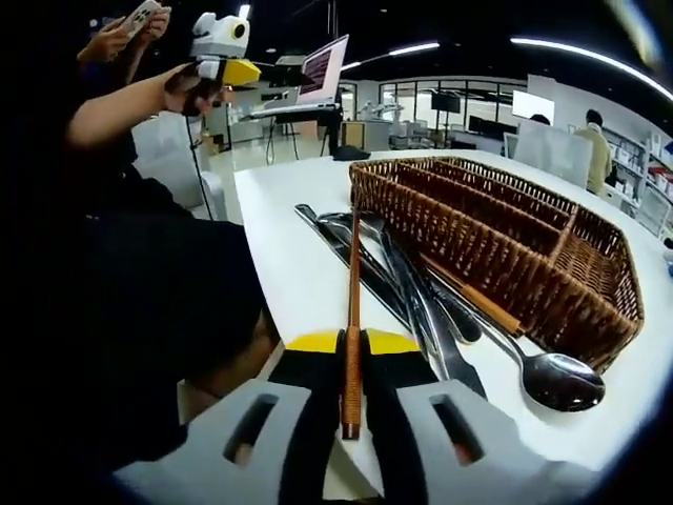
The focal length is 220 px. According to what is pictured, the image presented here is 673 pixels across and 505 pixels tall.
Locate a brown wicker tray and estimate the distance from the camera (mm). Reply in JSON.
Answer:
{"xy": [473, 247], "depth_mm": 142}

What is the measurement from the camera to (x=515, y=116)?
1.917 meters

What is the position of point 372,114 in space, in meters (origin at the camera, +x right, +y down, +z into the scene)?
(0.626, -2.986, 4.895)

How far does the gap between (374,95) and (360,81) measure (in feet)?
1.933

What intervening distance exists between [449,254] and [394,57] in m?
5.806

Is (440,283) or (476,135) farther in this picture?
(476,135)

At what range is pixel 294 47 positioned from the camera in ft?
11.139

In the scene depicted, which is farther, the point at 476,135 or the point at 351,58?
the point at 351,58

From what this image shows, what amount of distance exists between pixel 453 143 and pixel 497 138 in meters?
0.986

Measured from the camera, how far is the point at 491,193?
266 millimetres

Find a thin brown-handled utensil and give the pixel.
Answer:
(352, 284)

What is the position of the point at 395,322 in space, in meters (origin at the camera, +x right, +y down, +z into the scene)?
(0.030, 0.054, 0.128)

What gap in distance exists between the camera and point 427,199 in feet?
0.571

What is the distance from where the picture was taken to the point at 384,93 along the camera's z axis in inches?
214.88

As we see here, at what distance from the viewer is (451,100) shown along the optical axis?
3.159m

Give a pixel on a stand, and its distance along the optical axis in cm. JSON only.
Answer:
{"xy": [332, 128], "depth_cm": 75.3}

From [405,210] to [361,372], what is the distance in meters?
0.149

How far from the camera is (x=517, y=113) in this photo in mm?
1857

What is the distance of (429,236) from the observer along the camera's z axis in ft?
0.593

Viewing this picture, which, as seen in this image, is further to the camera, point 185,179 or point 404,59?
point 404,59
